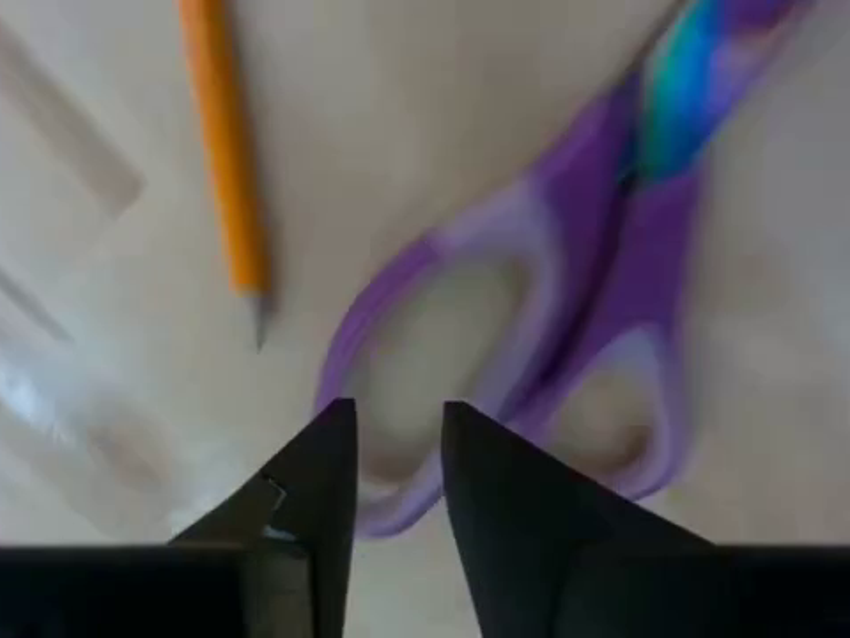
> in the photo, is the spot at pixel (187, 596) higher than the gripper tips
No.
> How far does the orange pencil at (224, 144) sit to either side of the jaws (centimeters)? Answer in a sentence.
To line the gripper up with the orange pencil at (224, 144), it needs to move 3.4 cm left.
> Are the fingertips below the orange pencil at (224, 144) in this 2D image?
Yes.
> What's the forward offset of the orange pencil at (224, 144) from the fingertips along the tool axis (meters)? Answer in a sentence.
The remaining forward travel before the fingers are even with the orange pencil at (224, 144) is 0.018 m.
